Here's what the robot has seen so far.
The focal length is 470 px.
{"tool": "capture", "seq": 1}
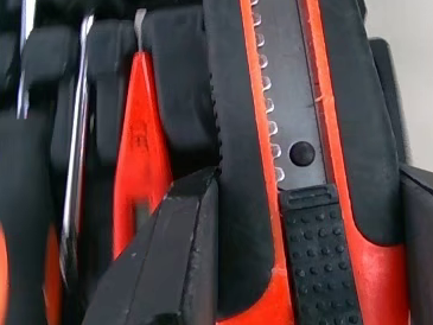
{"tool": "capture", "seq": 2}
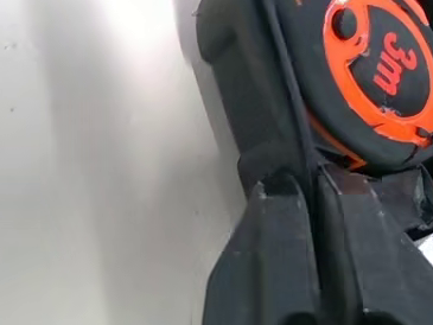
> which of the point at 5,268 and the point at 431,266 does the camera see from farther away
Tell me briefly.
Probably the point at 5,268.
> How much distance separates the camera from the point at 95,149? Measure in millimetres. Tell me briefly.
It's 114 millimeters away.
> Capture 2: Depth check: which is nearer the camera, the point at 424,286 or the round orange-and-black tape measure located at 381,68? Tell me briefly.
The point at 424,286, it seems.
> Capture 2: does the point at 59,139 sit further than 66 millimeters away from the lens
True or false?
true
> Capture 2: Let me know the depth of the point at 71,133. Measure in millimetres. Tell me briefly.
It's about 113 millimeters away.
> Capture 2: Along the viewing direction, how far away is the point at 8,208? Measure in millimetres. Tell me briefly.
Maybe 103 millimeters.
